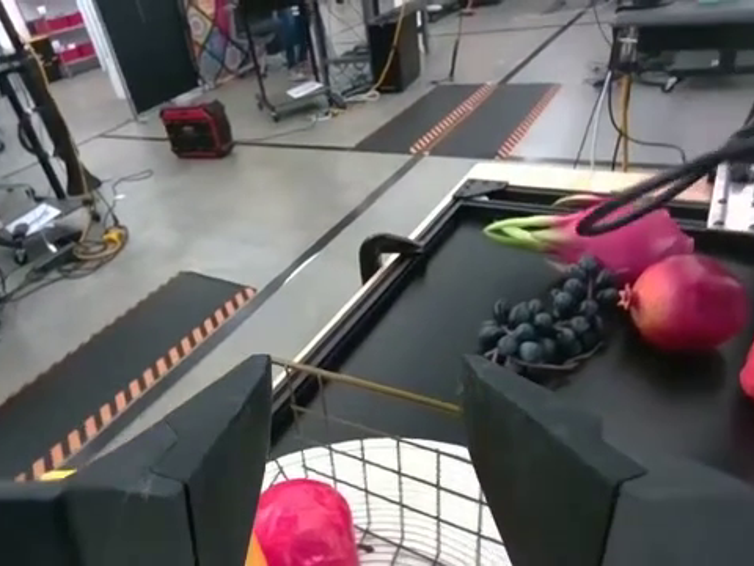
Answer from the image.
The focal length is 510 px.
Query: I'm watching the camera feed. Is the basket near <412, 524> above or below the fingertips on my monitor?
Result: below
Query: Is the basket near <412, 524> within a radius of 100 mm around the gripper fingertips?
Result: no
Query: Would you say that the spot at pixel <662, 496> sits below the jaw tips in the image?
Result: yes
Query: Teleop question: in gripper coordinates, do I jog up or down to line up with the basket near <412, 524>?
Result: down
